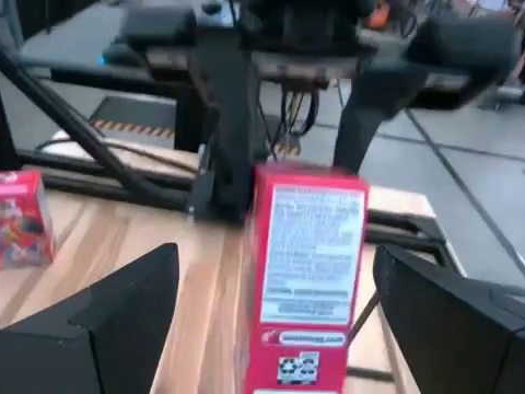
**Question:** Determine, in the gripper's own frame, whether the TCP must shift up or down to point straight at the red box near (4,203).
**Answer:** down

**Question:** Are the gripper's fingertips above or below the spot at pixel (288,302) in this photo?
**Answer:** Above.

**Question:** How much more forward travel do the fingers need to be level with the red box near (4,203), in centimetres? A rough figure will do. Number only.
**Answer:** 27

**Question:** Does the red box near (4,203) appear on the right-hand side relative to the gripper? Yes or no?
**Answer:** No.

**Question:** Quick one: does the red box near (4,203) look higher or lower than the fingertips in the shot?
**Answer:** Higher.

